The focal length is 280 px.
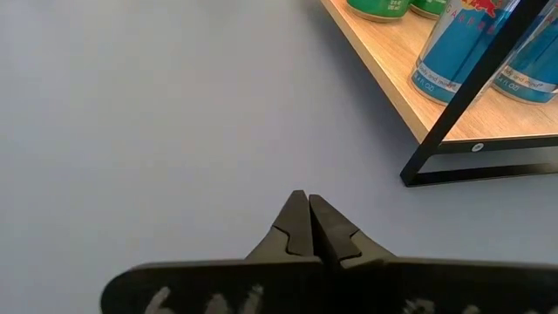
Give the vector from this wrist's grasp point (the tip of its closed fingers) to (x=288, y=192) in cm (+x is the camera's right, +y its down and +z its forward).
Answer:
(-0.5, 0.5, 8.8)

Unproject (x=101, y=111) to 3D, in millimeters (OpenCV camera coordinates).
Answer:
(-144, -38, 224)

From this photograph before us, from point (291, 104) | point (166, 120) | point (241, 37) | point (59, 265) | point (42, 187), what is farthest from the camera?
point (241, 37)

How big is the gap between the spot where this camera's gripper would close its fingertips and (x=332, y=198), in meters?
0.09

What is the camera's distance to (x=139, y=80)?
25.5cm

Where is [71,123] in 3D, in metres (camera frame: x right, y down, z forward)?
(-0.159, -0.026, 0.212)

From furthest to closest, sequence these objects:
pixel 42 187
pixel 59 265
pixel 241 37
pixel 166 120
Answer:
pixel 241 37 → pixel 166 120 → pixel 42 187 → pixel 59 265

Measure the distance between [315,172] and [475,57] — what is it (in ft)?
0.42

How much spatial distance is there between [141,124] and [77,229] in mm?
91

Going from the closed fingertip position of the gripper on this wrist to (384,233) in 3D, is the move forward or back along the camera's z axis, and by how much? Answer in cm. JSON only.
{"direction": "forward", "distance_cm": 7.6}

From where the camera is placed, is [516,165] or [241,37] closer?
[516,165]

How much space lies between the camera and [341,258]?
6.2cm

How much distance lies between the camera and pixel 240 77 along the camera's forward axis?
0.911ft

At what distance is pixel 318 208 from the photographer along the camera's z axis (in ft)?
0.29

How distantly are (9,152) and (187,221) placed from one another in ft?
0.44

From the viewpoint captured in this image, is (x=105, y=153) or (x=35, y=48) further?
(x=35, y=48)

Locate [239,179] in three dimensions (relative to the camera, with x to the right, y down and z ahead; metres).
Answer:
(-0.029, 0.015, 0.199)

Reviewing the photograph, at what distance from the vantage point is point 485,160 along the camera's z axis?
0.25 m

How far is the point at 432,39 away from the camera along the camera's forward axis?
0.20 m

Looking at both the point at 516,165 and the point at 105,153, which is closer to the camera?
the point at 105,153

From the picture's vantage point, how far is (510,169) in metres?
0.24

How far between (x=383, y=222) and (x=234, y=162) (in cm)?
11.2

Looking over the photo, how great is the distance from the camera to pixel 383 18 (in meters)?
0.29

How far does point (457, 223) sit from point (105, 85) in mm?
303

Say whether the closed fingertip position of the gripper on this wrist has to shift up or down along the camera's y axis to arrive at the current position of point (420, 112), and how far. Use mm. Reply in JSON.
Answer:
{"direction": "up", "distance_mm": 51}

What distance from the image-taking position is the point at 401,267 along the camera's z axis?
3.8 centimetres

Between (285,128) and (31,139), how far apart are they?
7.31 inches
